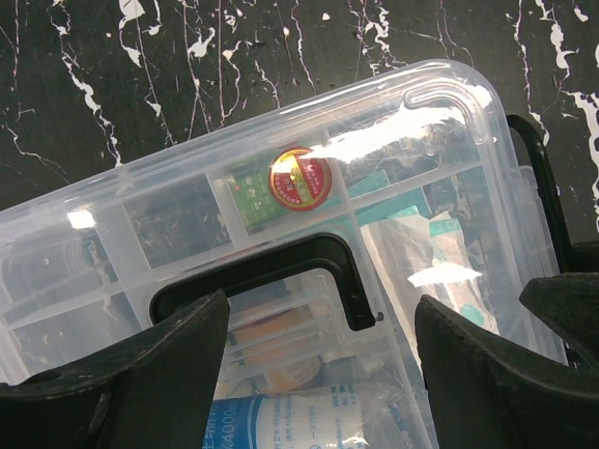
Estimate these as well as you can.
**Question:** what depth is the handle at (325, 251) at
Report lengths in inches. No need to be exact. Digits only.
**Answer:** 6

